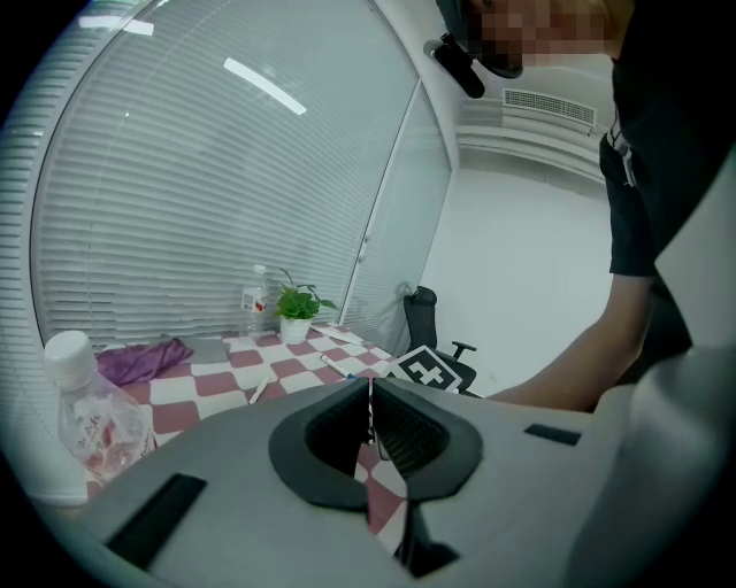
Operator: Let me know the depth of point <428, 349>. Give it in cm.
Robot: Approx. 20.5 cm
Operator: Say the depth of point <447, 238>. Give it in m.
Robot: Approx. 1.771 m
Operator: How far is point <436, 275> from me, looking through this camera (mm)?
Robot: Approx. 1810 mm
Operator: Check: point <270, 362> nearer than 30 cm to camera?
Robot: No
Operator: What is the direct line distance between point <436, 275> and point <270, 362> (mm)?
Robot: Approx. 1762 mm
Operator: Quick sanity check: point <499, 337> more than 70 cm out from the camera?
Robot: Yes
